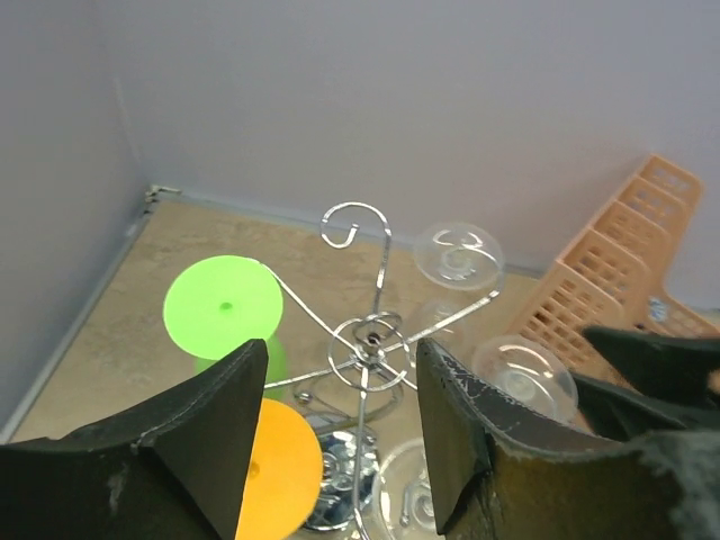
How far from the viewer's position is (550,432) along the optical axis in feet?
0.242

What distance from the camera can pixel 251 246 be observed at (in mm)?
748

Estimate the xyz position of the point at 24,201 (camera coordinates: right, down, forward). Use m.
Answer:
(-0.412, -0.087, 0.521)

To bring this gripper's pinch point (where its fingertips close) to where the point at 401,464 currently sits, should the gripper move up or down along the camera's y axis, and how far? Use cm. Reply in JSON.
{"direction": "down", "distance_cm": 7.9}

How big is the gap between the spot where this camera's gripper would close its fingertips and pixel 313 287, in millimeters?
574

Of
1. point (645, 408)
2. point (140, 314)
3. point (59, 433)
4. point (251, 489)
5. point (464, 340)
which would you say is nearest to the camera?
point (251, 489)

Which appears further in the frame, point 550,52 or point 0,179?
point 550,52

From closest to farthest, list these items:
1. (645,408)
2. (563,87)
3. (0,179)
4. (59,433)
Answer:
(645,408), (0,179), (59,433), (563,87)

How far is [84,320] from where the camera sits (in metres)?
0.619

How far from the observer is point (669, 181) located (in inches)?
24.71

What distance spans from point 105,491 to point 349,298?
0.662 metres

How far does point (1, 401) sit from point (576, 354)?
0.698 m

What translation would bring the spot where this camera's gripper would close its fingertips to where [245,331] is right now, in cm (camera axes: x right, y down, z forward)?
(-6.8, 1.1, 12.8)

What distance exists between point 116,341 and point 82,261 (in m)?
0.150

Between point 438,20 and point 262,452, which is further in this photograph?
point 438,20

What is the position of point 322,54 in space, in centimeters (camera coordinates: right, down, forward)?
(-5.8, -29.5, 58.4)

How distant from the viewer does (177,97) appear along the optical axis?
26.06 inches

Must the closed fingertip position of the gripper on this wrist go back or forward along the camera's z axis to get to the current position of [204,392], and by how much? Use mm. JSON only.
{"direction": "back", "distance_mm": 53}

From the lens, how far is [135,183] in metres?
0.773

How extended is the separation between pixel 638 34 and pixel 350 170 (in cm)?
42.5

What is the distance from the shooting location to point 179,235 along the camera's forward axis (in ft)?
2.423

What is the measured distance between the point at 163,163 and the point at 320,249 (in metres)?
0.315

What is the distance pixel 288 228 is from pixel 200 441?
719 millimetres

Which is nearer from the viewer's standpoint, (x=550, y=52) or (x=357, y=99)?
(x=550, y=52)

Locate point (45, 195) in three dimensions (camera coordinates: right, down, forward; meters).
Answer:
(-0.410, -0.101, 0.554)

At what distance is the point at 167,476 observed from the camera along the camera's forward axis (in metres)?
0.070

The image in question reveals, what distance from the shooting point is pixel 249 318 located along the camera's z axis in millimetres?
281
